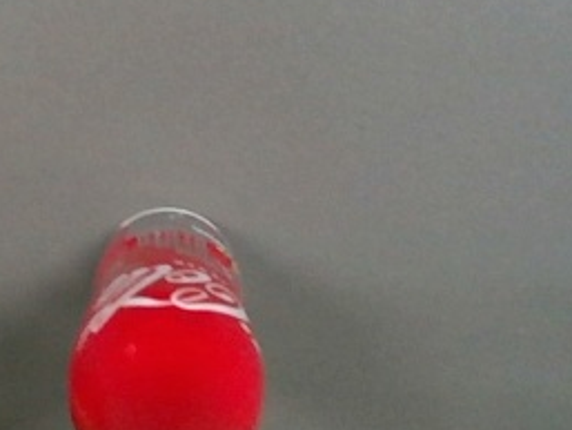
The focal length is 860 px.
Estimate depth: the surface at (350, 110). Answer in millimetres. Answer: Looks like 333 millimeters.
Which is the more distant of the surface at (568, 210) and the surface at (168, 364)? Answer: The surface at (568, 210), by depth.
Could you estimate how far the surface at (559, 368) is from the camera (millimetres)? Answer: Depth: 369 millimeters.
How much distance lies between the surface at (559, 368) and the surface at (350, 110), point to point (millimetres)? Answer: 136 millimeters or so.
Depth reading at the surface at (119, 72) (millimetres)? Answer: About 316 millimeters.
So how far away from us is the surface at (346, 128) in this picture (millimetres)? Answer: 334 millimeters, roughly.
